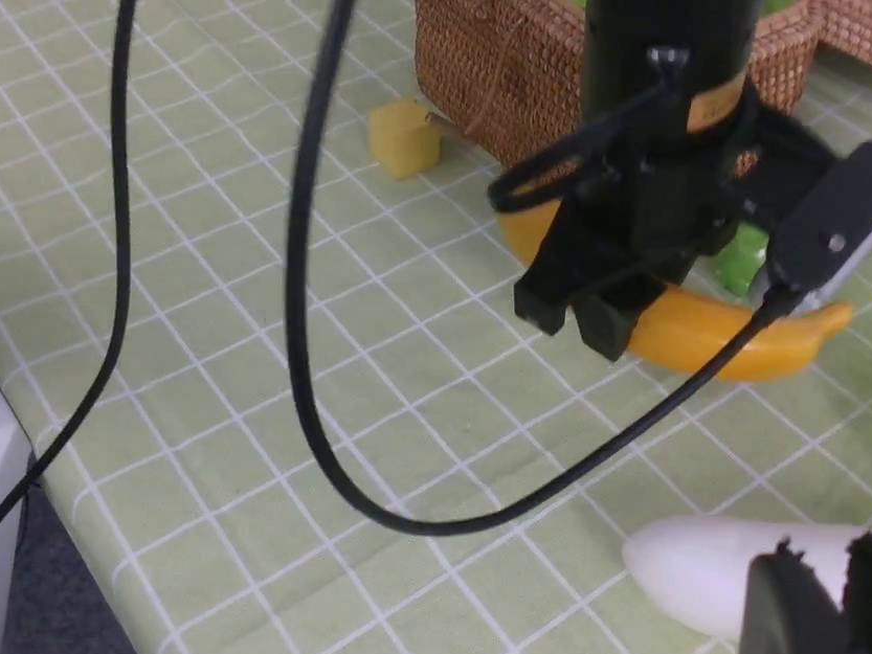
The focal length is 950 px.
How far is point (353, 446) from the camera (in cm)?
49.9
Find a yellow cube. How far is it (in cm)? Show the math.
Location: (403, 142)
Endpoints: (388, 104), (417, 173)
Span in pixels = sqrt((417 - 388)**2 + (173 - 104)**2) = 75 px
Physical span ~ 4.9 cm
Distance = focal length * physical span / span in pixels = 950 * 4.9 / 75 = 62.1 cm
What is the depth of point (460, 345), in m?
0.546
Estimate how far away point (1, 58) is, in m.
0.746
